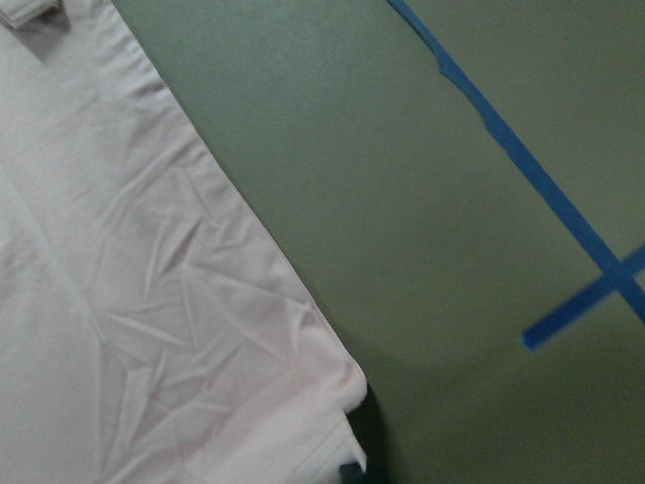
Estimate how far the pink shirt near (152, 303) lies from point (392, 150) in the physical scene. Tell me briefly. Roughly 6.4in.
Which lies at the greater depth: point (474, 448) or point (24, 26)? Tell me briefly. Point (24, 26) lies farther out.
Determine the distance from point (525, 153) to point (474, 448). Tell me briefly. Somewhere around 6.2in.
